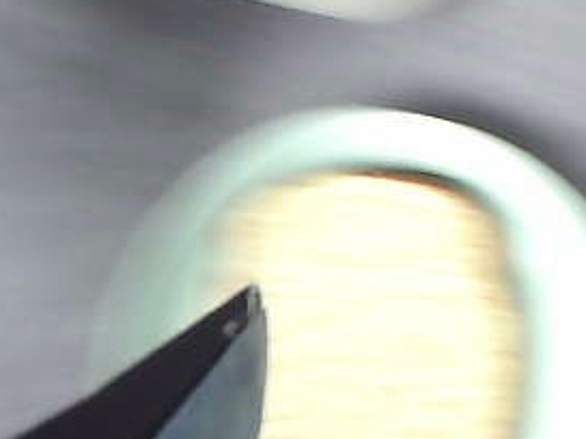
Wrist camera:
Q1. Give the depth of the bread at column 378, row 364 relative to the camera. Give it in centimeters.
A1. approx. 34.8 cm

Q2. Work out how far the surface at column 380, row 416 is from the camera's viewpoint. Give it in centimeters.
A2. approx. 34.6 cm

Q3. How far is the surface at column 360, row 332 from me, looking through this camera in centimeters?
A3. approx. 35.2 cm

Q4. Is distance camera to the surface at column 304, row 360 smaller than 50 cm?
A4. yes

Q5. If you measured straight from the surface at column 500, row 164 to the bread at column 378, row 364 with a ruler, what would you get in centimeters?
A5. approx. 8.3 cm

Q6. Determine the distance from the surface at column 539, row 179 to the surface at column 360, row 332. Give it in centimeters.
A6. approx. 8.4 cm

